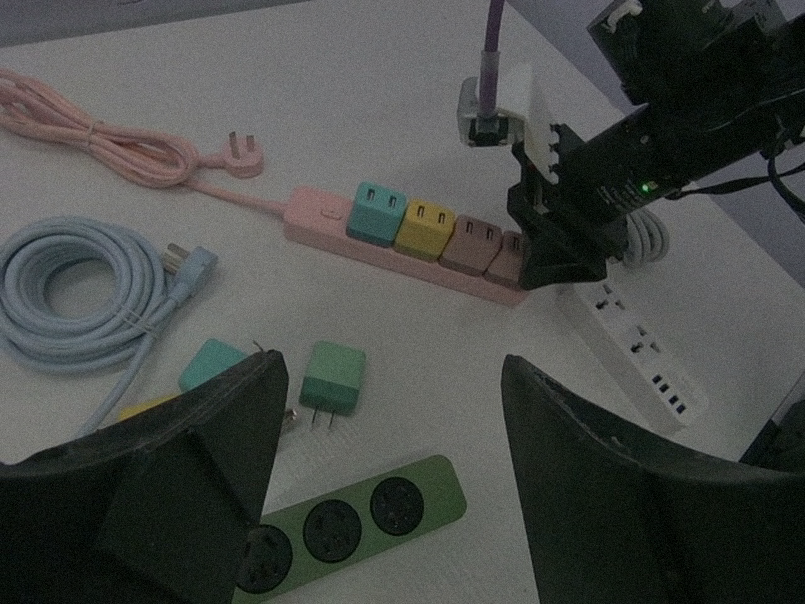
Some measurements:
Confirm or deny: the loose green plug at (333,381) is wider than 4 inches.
No
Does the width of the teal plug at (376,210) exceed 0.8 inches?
Yes
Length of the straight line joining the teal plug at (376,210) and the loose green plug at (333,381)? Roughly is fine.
About 5 inches
